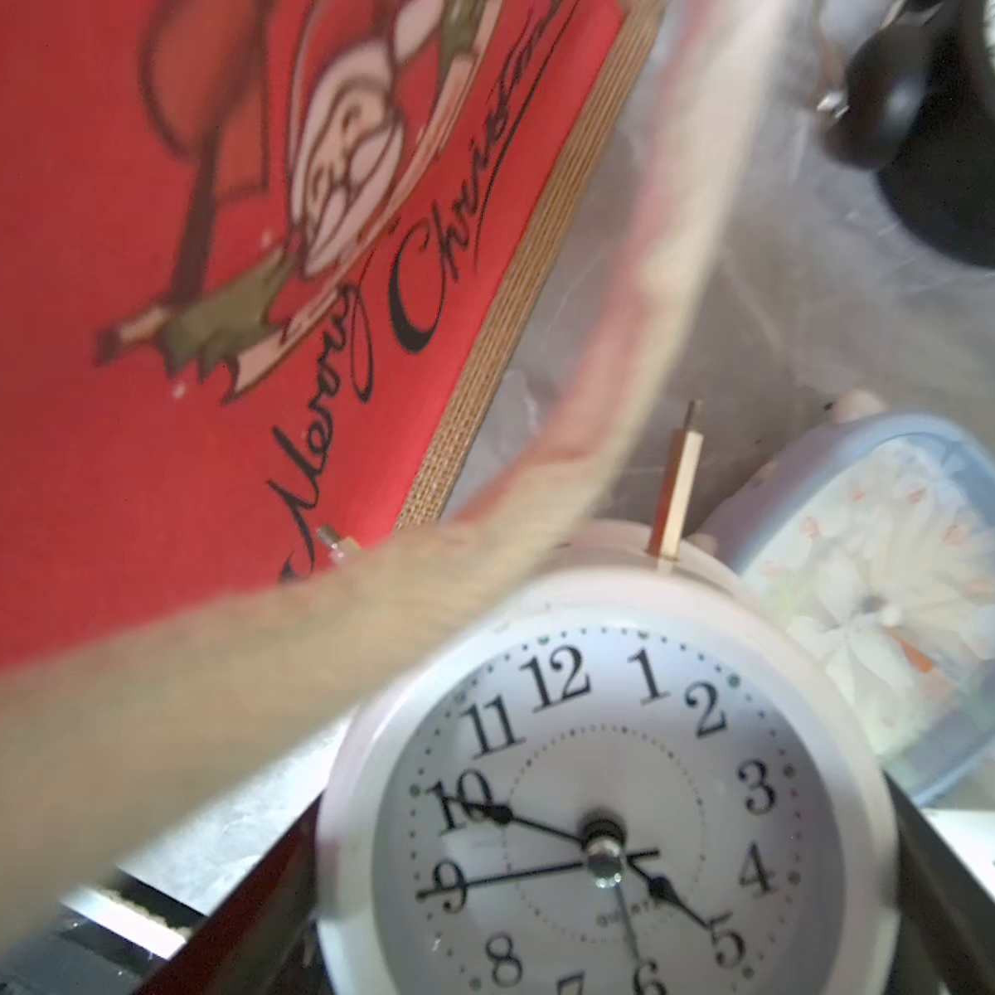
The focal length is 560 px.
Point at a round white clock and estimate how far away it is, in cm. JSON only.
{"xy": [604, 810], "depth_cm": 8.1}
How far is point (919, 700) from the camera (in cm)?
16.0
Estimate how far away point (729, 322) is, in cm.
19.6
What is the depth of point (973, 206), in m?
0.17
